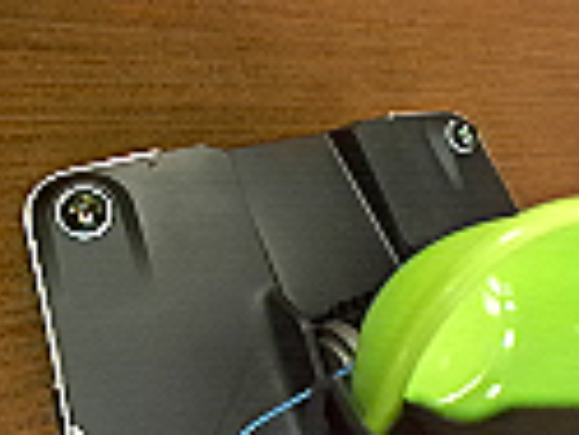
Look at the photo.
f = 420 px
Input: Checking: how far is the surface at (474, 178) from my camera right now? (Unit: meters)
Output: I'd estimate 0.639 meters.
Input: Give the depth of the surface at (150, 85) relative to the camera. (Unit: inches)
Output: It's 28.5 inches away.
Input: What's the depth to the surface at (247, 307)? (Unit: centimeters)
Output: 44.2 centimeters from the camera.
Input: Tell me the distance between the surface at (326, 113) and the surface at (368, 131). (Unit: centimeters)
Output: It's about 13.6 centimeters.
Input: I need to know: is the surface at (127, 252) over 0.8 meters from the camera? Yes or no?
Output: No
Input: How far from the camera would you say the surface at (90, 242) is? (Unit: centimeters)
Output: Roughly 42.1 centimeters from the viewpoint.
